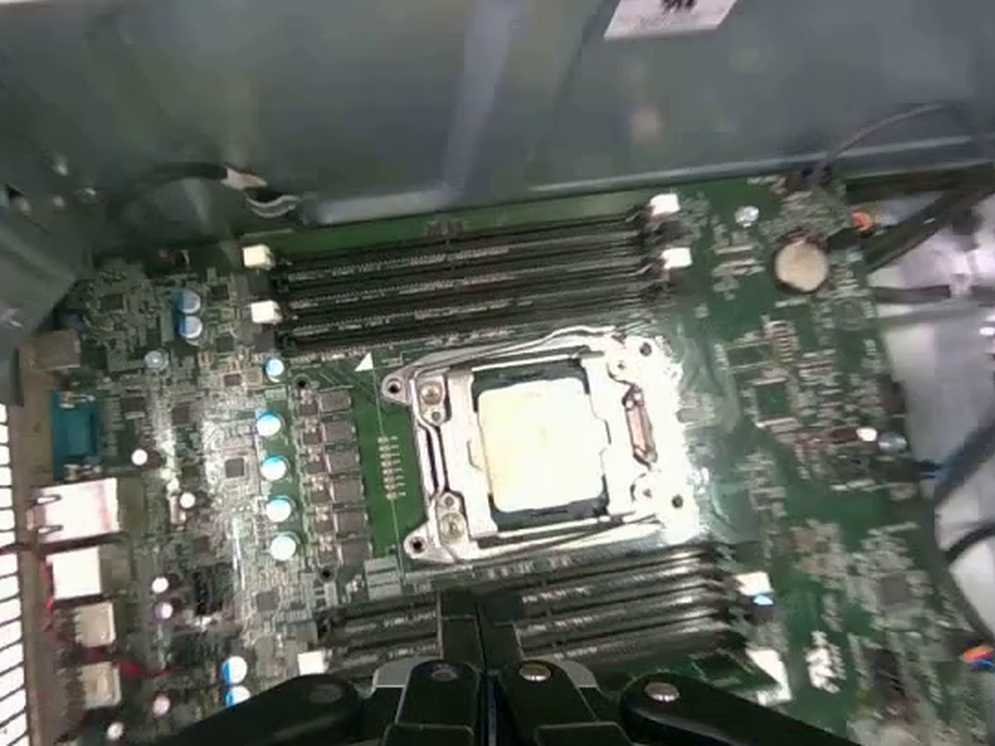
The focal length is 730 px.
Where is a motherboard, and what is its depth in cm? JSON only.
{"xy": [615, 406], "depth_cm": 25.8}
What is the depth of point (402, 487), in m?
0.254
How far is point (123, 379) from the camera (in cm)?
25.4
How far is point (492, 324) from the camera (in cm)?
26.5
